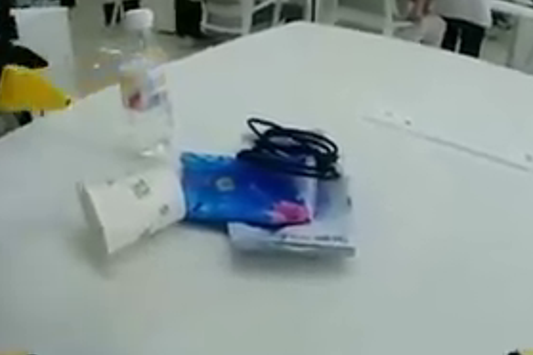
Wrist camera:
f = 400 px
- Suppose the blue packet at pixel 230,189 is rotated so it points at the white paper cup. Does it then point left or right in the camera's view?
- Left.
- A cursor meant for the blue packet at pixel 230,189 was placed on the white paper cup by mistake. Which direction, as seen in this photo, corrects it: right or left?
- Right.
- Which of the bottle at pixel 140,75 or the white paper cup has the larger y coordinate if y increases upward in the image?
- The bottle.
